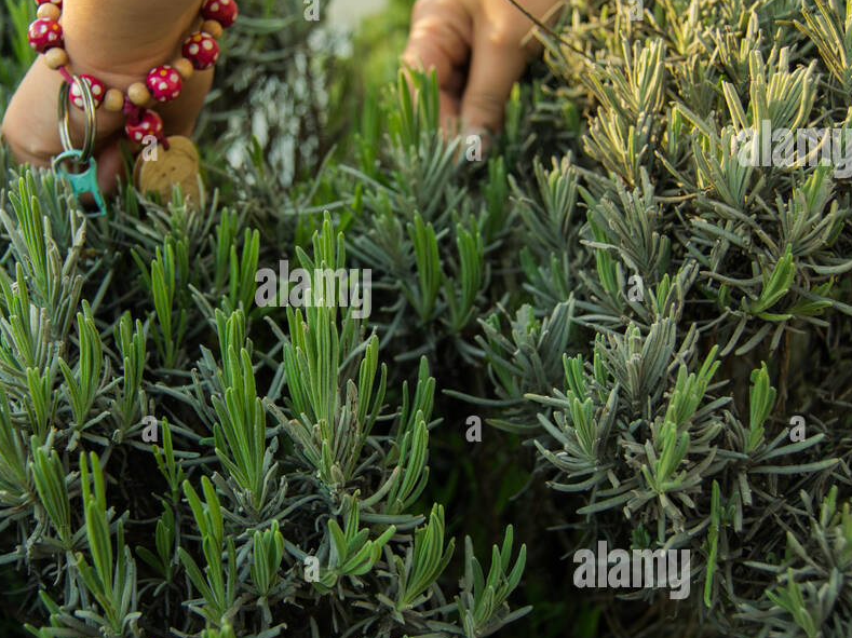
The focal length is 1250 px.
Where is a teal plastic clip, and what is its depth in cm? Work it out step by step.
Location: (79, 153)
Edges: (68, 82), (90, 216)
Span in pixels = sqrt((90 - 68)**2 + (216 - 82)**2) = 136 px
True span ~ 4.0 cm
Depth = focal length * true span / span in pixels = 1250 * 4.0 / 136 = 36.8 cm
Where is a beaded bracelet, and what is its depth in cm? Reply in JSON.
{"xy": [139, 91], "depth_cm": 37.2}
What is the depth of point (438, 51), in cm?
46.5
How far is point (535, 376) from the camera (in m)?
0.357
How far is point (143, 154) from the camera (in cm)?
38.6
